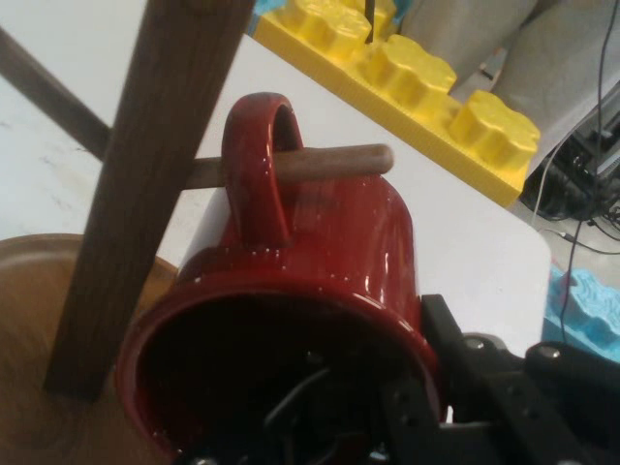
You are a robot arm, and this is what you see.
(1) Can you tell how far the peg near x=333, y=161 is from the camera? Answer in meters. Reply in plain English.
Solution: From where the picture was taken, the peg near x=333, y=161 is about 0.17 m away.
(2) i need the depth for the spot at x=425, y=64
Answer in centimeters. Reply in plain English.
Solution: The spot at x=425, y=64 sits 86 cm from the camera.
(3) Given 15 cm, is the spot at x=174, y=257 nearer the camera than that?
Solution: Nope.
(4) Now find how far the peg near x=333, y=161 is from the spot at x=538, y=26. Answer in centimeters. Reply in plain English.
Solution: The estimated distance from the peg near x=333, y=161 to the spot at x=538, y=26 is 89 cm.
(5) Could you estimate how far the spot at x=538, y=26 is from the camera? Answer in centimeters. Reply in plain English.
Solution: The spot at x=538, y=26 has a depth from the camera of 94 cm.
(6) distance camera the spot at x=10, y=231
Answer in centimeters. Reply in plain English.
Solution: In this image, the depth of the spot at x=10, y=231 is roughly 30 cm.
